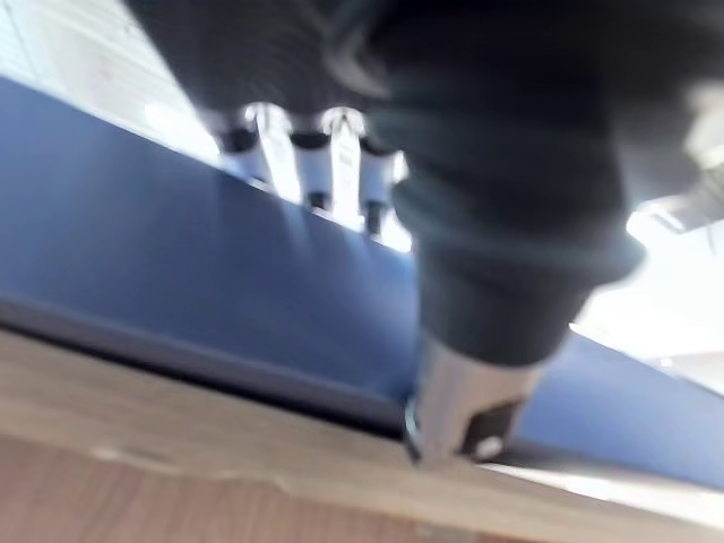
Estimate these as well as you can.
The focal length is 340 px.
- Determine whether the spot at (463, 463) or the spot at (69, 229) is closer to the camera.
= spot at (69, 229)
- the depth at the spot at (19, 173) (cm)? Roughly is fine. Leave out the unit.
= 7
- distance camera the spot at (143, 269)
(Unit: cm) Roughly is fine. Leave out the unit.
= 8
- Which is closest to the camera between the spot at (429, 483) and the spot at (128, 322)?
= spot at (128, 322)
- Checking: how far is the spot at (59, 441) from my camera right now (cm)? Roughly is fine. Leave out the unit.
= 9
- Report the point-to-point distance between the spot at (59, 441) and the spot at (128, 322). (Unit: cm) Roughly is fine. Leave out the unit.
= 5
